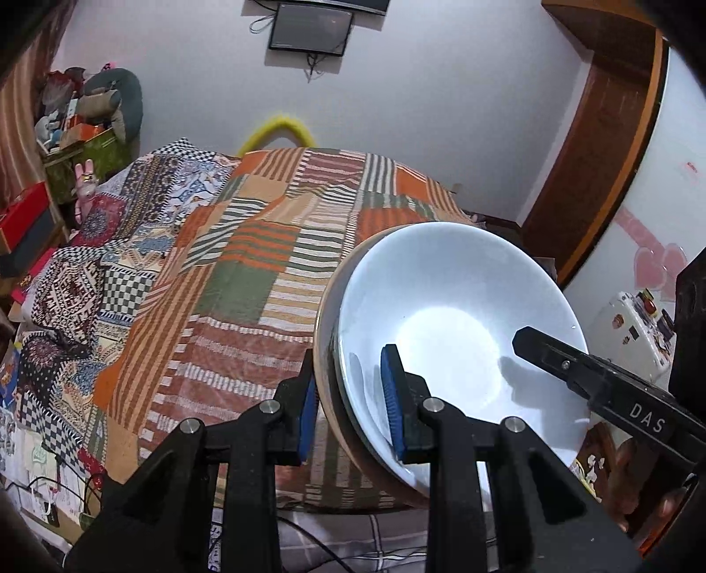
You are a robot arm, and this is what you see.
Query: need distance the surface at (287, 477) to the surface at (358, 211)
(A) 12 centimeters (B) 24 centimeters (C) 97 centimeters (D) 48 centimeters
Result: (D) 48 centimeters
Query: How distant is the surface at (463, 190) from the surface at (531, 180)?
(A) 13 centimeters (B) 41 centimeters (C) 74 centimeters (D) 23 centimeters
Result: (C) 74 centimeters
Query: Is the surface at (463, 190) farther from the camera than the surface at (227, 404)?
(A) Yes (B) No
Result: (A) Yes
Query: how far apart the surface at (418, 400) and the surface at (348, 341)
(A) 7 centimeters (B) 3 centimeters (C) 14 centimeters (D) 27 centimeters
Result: (B) 3 centimeters
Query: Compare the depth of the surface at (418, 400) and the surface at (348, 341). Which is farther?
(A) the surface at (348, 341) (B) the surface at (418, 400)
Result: (A) the surface at (348, 341)
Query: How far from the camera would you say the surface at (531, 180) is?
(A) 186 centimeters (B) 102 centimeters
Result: (A) 186 centimeters
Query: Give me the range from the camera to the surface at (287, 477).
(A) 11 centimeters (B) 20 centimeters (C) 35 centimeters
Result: (B) 20 centimeters
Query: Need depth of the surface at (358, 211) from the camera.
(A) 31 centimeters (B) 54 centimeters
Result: (B) 54 centimeters
